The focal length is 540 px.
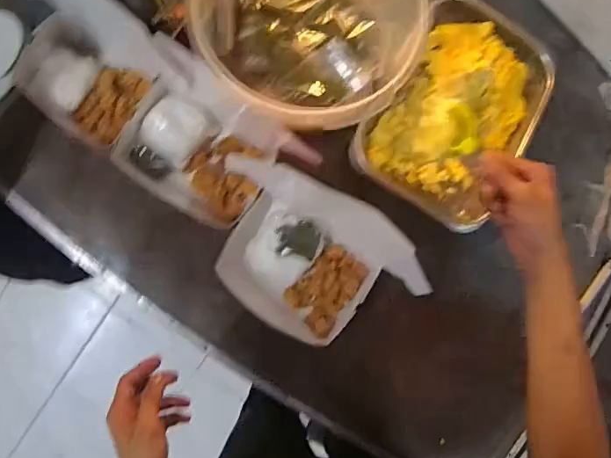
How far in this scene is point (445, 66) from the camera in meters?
0.716

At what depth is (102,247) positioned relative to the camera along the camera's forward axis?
69.3cm

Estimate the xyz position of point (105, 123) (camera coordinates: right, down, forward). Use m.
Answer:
(-0.267, -0.136, 0.680)

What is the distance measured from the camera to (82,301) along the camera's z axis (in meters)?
1.424

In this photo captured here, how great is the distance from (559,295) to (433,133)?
0.210 m

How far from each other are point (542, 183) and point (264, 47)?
0.374 metres

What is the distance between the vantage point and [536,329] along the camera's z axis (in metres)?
0.489

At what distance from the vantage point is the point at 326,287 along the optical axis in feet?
2.311

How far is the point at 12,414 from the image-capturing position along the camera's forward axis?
141.6 centimetres

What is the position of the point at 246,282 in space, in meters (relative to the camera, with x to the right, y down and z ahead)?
(-0.072, 0.067, 0.672)

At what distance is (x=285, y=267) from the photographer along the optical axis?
0.694m

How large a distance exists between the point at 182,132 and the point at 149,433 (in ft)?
1.223

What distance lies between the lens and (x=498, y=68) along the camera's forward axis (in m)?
0.707

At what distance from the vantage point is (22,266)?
1.319 meters

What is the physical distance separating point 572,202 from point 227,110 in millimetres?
553

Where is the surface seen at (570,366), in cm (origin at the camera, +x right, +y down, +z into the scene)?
(24.4, 13.6, 45.0)
